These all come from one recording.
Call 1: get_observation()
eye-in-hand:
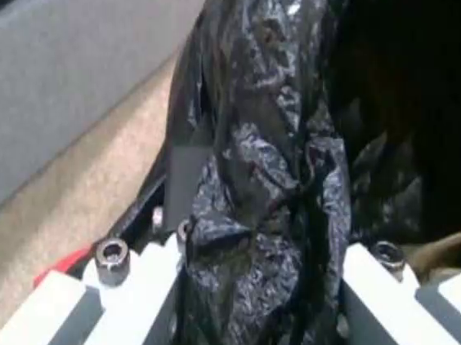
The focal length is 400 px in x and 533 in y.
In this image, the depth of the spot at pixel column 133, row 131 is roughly 0.546 metres.
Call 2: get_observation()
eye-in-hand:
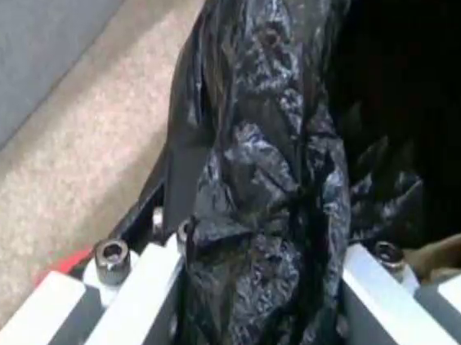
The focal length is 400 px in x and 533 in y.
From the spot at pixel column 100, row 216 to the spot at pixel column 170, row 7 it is 0.313 metres.
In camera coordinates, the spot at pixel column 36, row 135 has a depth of 0.448 metres.
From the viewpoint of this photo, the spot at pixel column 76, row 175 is 0.428 metres away.
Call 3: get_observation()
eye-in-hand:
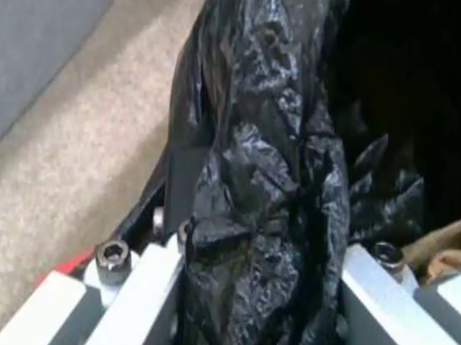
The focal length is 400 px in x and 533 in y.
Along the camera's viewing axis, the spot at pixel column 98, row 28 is 0.562 metres out.
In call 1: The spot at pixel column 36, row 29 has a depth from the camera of 0.396 metres.
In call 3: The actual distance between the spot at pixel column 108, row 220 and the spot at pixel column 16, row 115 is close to 0.161 metres.
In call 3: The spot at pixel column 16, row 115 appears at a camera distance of 0.448 metres.
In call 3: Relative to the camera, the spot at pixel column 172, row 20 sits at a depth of 0.596 metres.
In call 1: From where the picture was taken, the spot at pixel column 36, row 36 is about 0.400 metres away.
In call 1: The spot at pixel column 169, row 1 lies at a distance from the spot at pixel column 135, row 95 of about 0.120 metres.
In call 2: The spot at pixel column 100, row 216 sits 0.407 metres from the camera.
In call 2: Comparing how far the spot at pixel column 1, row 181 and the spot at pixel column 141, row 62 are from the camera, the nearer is the spot at pixel column 1, row 181.
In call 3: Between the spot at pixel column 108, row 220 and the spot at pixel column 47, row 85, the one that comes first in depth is the spot at pixel column 108, row 220.
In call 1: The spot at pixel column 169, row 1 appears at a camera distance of 0.587 metres.
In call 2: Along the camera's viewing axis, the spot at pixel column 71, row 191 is 0.417 metres out.
